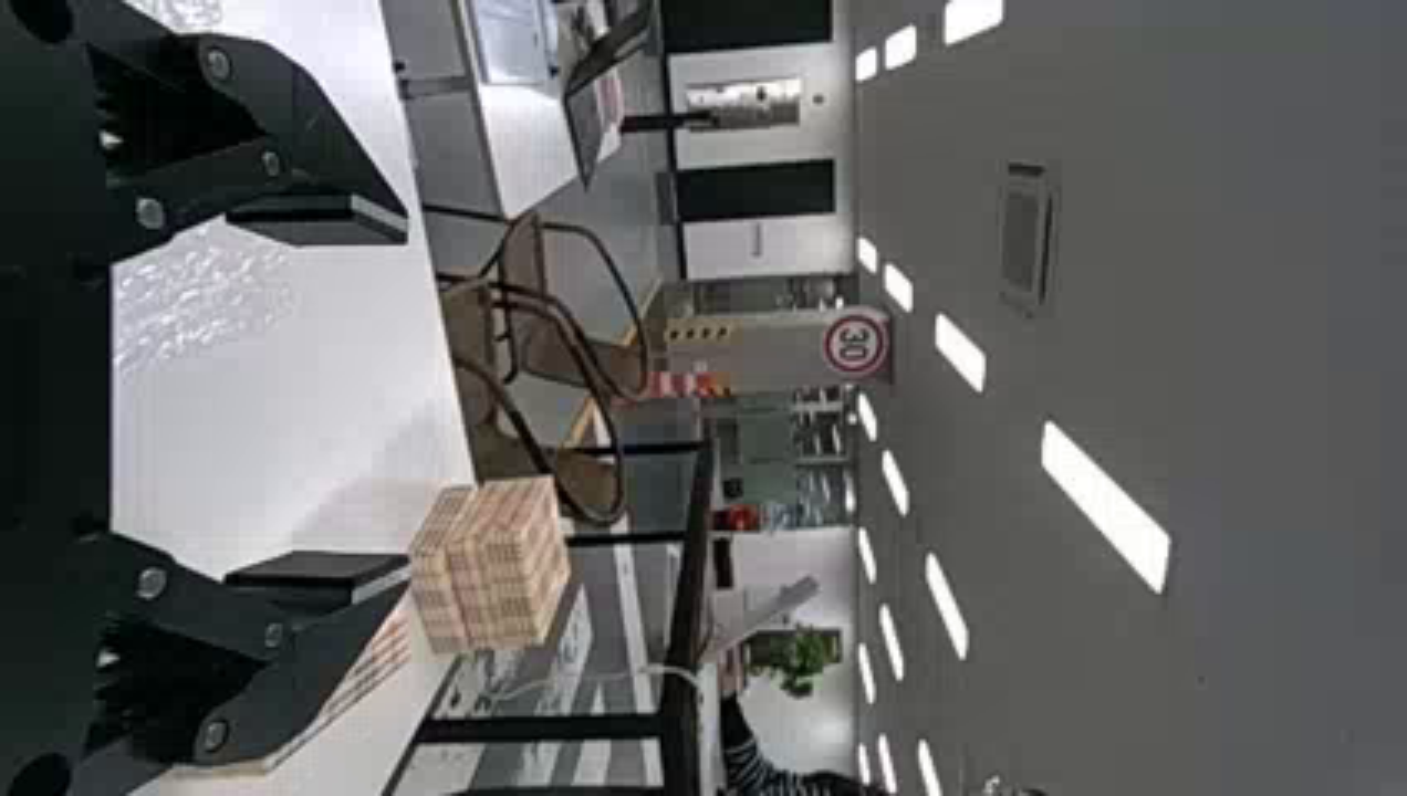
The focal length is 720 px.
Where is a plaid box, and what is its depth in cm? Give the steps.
Pixel: (506, 562)
Opposite edges: (481, 484), (496, 649)
Size in pixels = sqrt((496 - 481)^2 + (649 - 484)^2) = 166 px
Actual size: about 13.8 cm
Depth = focal length * actual size / size in pixels = 720 * 13.8 / 166 = 59.9 cm
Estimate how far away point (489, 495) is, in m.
0.618
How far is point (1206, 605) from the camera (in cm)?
267.3
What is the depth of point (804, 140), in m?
7.636
